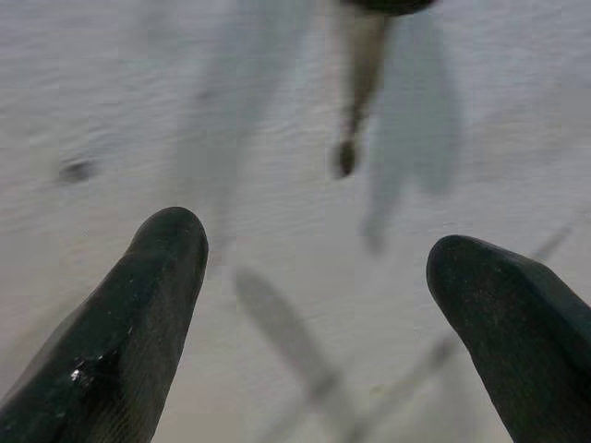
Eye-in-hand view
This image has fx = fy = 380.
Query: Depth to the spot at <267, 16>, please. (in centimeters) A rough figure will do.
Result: 9 centimeters or so.
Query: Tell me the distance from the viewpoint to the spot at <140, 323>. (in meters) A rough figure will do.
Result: Approximately 0.06 meters.
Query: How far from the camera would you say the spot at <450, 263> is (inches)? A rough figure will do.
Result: It's about 4 inches away.
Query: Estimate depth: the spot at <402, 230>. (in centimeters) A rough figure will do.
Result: 16 centimeters, roughly.
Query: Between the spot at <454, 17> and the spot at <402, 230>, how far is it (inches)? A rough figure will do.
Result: Somewhere around 3 inches.
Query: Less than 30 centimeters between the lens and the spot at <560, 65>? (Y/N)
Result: Y
